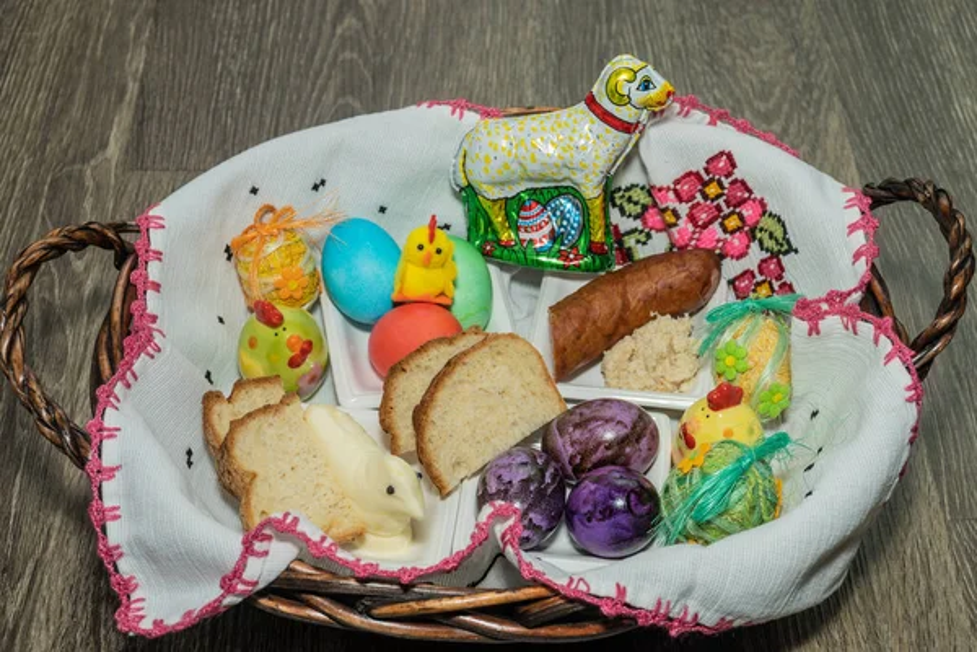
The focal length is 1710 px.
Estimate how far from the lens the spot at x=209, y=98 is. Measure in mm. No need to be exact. 1118 mm
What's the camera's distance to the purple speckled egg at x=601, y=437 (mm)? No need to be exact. 822 mm
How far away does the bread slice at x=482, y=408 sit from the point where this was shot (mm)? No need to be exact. 848 mm
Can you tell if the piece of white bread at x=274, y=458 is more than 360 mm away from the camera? yes
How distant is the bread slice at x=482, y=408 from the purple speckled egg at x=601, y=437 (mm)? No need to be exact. 64 mm
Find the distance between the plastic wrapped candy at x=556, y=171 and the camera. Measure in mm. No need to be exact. 887 mm
